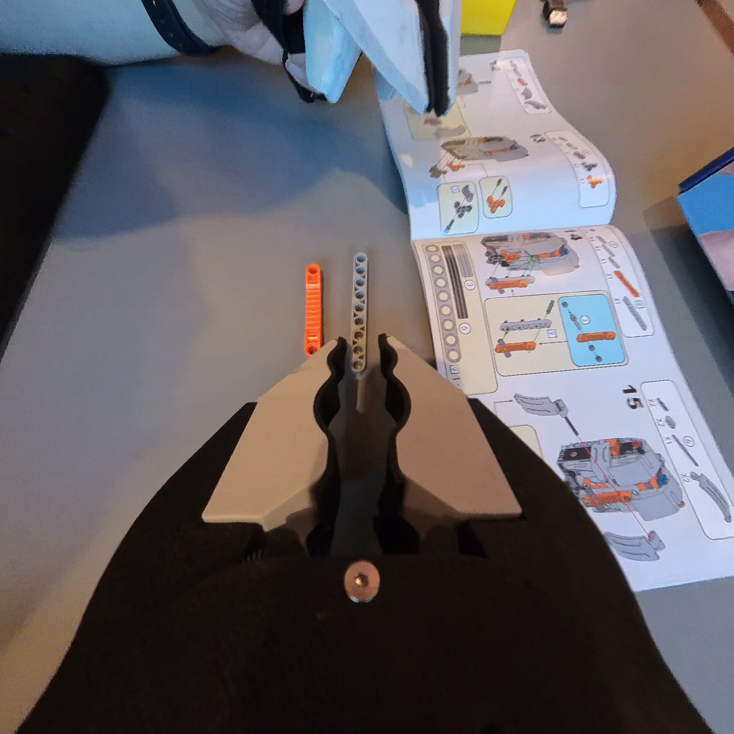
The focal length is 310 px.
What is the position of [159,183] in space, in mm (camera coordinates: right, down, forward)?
(-136, -120, 201)

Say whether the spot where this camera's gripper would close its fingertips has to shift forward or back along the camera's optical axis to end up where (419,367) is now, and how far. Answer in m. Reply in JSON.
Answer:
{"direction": "back", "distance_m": 0.043}

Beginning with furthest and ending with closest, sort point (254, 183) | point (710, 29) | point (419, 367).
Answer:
point (710, 29) > point (254, 183) > point (419, 367)

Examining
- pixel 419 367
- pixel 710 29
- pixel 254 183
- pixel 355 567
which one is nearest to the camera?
pixel 355 567

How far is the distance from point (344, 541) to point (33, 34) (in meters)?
0.380

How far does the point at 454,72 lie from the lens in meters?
0.116

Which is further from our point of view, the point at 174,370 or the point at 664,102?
the point at 664,102

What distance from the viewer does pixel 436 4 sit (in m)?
0.108

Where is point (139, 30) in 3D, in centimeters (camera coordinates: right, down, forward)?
(-15.8, -23.4, 21.4)

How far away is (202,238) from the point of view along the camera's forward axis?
18.7 cm

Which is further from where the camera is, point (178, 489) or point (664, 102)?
point (664, 102)

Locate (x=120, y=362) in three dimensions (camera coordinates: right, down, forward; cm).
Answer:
(-12.7, -0.2, 15.9)

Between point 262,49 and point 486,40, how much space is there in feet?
0.631

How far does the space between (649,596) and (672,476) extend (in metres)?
0.052

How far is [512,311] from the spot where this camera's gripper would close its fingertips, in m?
0.081

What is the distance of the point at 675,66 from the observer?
25.0cm

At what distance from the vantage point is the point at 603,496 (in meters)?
0.138

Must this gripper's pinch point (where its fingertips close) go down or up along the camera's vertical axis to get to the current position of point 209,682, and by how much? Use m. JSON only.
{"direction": "down", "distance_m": 0.055}

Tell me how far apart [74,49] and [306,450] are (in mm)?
346

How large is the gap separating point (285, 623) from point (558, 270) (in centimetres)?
19.6

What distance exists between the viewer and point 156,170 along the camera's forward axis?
205 millimetres

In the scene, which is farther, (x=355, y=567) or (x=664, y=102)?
(x=664, y=102)

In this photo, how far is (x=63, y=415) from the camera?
149mm

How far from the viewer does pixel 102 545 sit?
0.427 feet

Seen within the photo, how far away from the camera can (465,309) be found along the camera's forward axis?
16.2 cm

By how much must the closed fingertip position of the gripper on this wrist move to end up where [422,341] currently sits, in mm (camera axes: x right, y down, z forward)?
(32, -1, 13)

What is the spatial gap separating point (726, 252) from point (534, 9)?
29.4cm
